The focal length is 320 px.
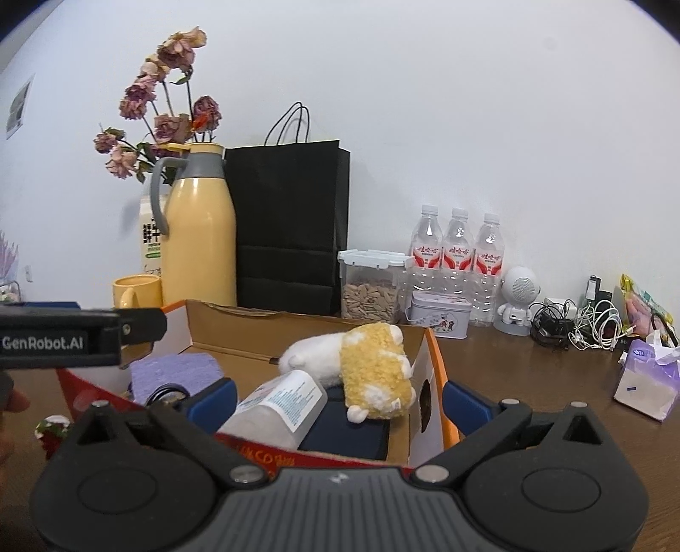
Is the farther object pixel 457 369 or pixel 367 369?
pixel 457 369

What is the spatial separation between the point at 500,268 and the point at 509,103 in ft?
1.182

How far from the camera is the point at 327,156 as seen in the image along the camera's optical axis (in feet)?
1.641

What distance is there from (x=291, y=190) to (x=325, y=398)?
41.2 centimetres

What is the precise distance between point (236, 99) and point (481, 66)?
564 millimetres

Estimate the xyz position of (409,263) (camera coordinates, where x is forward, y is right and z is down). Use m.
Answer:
(0.539, 0.120, -0.077)

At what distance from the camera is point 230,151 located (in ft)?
1.806

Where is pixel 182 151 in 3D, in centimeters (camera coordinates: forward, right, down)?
(43.5, -26.5, -26.0)

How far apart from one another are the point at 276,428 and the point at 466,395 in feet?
0.412

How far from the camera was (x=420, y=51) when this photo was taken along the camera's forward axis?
49.6cm

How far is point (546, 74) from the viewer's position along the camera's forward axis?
439 mm

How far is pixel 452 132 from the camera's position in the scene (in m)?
0.541

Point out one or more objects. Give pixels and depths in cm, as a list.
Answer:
- black paper bag (289, 225): 55.4 cm
- dark blue case (353, 437): 22.0 cm
- brown wooden table (531, 382): 36.7 cm
- white bottle (281, 404): 20.3 cm
- yellow thermos jug (200, 238): 45.8 cm
- white-and-yellow plush toy (361, 361): 24.4 cm

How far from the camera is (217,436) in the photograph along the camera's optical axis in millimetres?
157

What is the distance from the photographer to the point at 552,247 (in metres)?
0.555

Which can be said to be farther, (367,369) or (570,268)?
(570,268)

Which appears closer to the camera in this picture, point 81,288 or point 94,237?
point 94,237

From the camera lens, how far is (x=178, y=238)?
1.463ft
